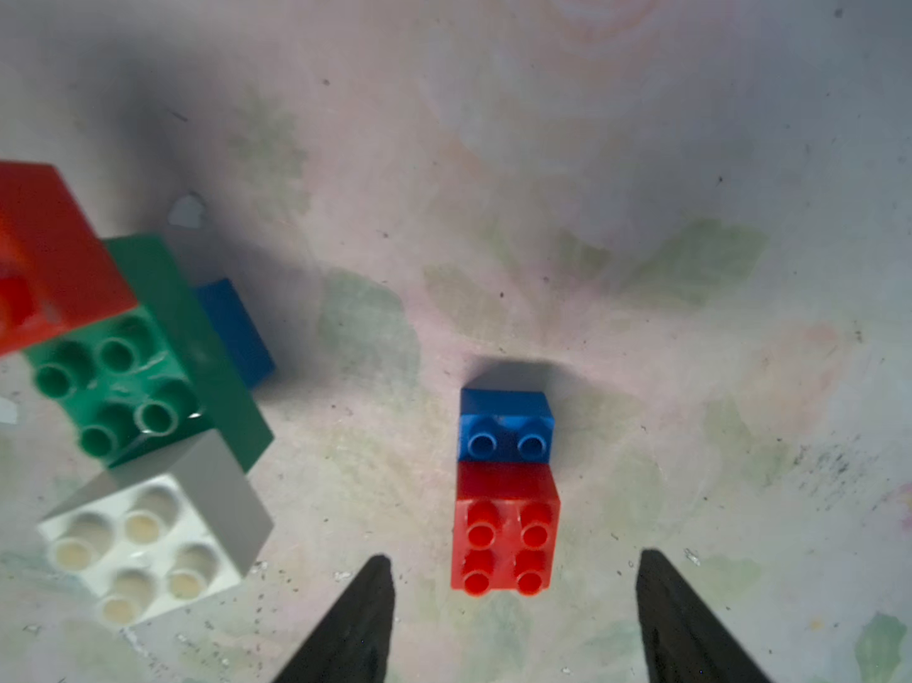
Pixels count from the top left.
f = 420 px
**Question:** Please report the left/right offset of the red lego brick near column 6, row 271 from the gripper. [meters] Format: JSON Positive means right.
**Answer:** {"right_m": -0.091}

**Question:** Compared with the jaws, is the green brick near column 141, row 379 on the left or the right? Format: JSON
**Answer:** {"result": "left"}

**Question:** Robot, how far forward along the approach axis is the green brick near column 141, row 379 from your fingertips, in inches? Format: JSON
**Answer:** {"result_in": 1.0}

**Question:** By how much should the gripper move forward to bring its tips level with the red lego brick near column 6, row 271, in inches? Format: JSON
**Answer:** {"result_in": 0.4}

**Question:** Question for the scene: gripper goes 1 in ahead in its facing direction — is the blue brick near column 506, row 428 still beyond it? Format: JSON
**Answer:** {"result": true}

